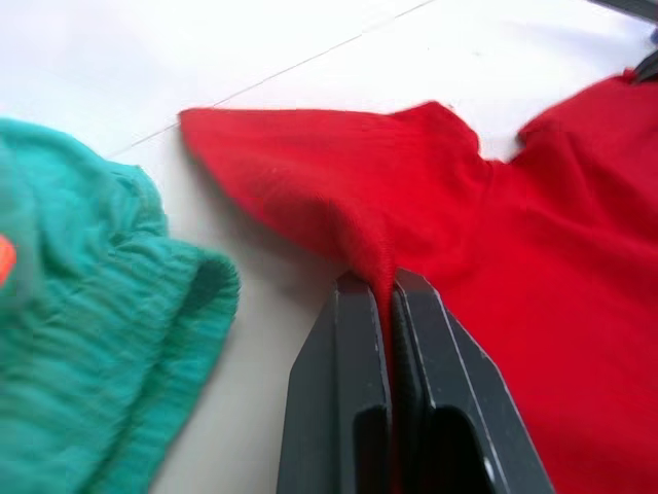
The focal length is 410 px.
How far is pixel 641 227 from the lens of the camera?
0.15m

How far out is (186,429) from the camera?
84 millimetres

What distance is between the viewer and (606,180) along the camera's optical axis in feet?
0.54

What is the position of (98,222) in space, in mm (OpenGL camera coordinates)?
(-53, 5, -94)

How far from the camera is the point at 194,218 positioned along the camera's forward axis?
124 millimetres

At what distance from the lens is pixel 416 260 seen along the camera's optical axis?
11.6cm

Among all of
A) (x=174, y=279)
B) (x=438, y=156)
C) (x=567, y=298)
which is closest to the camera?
(x=174, y=279)

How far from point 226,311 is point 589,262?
0.12 m

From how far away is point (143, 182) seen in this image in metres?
0.11

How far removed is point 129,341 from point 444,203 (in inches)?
4.23

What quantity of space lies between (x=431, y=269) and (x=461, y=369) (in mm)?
57

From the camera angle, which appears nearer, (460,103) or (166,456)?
(166,456)

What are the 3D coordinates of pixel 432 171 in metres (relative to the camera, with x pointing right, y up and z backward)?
(0.041, 0.028, -0.154)

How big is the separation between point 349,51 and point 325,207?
171mm

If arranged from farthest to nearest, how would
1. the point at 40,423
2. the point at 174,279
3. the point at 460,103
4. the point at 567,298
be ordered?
the point at 460,103
the point at 567,298
the point at 174,279
the point at 40,423

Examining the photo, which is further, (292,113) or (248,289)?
(292,113)

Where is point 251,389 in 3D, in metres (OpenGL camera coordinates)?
(-0.017, -0.033, -0.092)

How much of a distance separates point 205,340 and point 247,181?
50 millimetres

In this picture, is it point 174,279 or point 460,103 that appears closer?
point 174,279

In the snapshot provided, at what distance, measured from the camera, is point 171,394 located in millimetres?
84

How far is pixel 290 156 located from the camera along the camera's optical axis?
0.14 metres

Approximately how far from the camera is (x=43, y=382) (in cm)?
6.8

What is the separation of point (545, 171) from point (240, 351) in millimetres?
146
